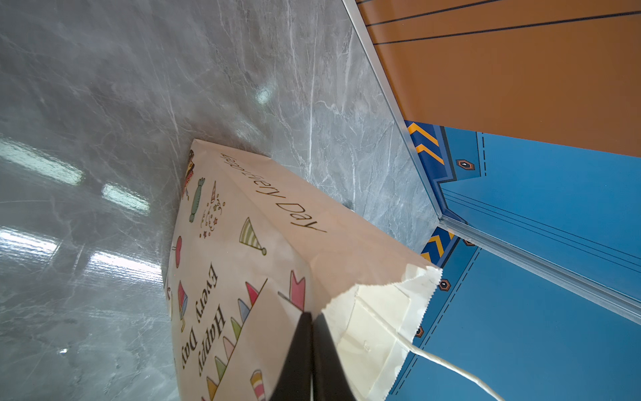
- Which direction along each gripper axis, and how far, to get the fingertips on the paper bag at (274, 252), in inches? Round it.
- left by 1 inch; up by 1 inch; forward by 1 inch
